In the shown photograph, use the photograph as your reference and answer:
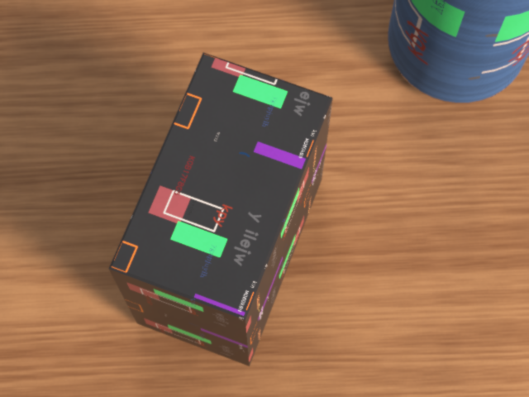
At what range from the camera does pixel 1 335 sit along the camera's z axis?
40.9 centimetres

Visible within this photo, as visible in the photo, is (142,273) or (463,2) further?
(463,2)

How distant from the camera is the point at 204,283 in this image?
0.334 meters

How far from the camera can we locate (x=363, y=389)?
0.403 metres

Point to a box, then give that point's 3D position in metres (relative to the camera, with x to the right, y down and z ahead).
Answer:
[224, 208], at (-0.012, 0.003, 0.342)

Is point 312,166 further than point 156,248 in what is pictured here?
Yes

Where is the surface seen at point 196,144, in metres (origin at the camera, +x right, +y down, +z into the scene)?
(-0.021, -0.016, 0.348)

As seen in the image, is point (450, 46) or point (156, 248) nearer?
point (156, 248)

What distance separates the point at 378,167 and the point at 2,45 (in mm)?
152

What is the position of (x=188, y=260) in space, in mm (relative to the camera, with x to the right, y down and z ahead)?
(-22, 18, 337)

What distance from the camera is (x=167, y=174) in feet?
1.132

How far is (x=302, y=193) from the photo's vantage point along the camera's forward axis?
1.210ft

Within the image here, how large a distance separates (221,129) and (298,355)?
0.099 metres

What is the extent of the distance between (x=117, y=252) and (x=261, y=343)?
8.9cm

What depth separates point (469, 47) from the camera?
15.24 inches

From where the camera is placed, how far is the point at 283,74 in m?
0.440

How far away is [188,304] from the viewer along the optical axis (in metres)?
0.343

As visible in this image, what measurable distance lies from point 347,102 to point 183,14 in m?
0.073
